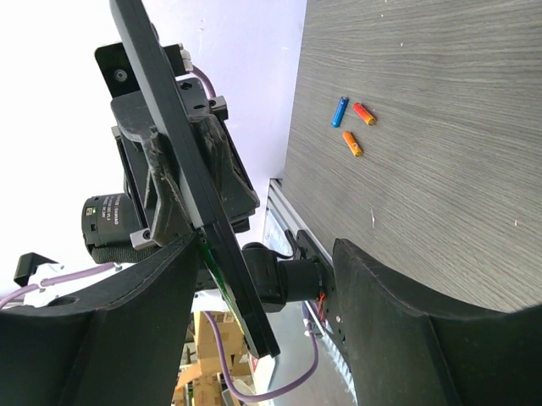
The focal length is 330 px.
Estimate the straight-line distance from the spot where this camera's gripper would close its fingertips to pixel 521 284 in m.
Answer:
0.188

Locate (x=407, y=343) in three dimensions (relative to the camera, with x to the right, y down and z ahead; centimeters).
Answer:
(2.8, 3.0, 6.9)

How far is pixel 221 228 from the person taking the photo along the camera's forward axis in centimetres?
12.0

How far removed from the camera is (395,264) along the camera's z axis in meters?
0.346

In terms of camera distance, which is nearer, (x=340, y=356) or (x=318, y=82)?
(x=340, y=356)

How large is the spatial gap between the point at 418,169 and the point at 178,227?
0.783 ft

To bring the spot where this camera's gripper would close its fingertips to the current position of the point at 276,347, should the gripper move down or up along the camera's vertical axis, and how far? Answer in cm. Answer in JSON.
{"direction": "down", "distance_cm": 3.6}

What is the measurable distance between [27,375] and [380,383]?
0.077 m

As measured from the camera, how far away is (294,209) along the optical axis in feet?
2.041

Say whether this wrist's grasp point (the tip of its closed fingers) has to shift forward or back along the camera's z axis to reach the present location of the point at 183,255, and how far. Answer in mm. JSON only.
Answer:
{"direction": "back", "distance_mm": 30}

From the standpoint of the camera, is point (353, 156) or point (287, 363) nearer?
point (353, 156)

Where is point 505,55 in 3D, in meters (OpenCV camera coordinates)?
(0.163, -0.103, 0.230)

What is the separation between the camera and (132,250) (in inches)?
10.69

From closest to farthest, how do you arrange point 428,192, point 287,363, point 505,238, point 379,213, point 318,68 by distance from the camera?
point 505,238
point 428,192
point 379,213
point 318,68
point 287,363

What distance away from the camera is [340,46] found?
1.475 feet

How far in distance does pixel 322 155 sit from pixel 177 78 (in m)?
0.298

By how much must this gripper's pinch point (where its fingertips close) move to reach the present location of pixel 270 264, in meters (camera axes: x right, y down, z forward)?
(0.000, 0.067, 0.307)

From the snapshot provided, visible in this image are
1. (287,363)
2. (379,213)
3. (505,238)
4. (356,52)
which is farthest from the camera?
(287,363)

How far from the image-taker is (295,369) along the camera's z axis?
616 millimetres

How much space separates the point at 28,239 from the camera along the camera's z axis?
65.4 cm

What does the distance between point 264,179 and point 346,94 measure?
0.335m

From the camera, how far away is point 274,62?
0.631m

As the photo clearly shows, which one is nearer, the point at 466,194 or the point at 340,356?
the point at 466,194

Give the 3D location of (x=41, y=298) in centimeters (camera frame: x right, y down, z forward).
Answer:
(-24.5, 10.1, 34.8)

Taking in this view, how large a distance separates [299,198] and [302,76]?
0.213 m

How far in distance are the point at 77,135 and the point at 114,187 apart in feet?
0.378

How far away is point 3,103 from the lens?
54.5 centimetres
